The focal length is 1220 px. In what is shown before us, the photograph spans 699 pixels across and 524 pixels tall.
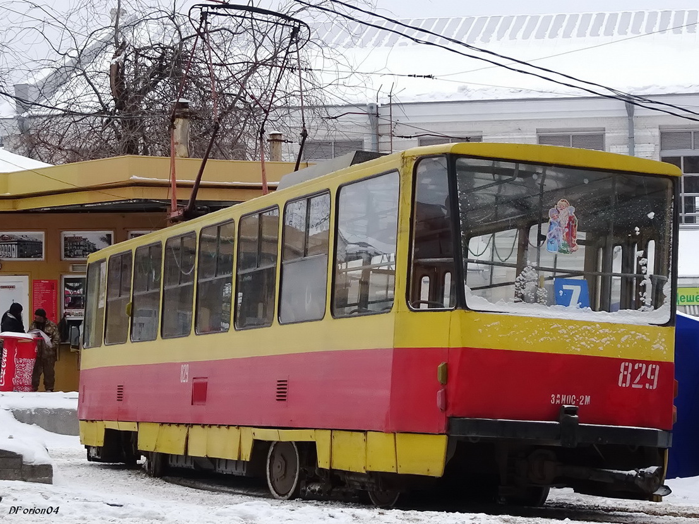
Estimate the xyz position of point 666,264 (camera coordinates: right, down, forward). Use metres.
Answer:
(2.40, 0.02, 9.22)

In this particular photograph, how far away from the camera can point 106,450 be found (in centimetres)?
1530

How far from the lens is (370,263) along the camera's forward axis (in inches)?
357

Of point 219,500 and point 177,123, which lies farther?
point 177,123

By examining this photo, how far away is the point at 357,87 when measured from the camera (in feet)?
99.9

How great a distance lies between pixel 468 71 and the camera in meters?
31.9

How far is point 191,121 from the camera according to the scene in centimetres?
2738

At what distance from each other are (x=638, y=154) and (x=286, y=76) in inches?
350

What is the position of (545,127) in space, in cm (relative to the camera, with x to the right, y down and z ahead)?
(469, -322, 2909)

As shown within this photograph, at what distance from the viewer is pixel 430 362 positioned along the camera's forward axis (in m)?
8.39

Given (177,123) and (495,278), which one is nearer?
(495,278)

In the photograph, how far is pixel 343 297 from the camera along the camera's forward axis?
9367 millimetres

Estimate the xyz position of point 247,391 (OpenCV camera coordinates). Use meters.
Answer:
(-0.92, 1.17, 10.98)

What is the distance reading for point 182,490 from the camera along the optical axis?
12.0m

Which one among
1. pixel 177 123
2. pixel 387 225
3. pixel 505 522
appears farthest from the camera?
pixel 177 123

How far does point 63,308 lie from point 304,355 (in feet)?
46.4

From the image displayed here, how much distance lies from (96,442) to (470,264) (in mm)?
8446

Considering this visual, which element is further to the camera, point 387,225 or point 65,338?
point 65,338

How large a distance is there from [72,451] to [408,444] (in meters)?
10.7

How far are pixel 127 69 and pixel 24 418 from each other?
11.5 m

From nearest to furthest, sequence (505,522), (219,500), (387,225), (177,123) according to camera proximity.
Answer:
(505,522) < (387,225) < (219,500) < (177,123)

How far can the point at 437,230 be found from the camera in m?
8.54

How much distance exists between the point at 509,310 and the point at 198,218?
15.7 feet
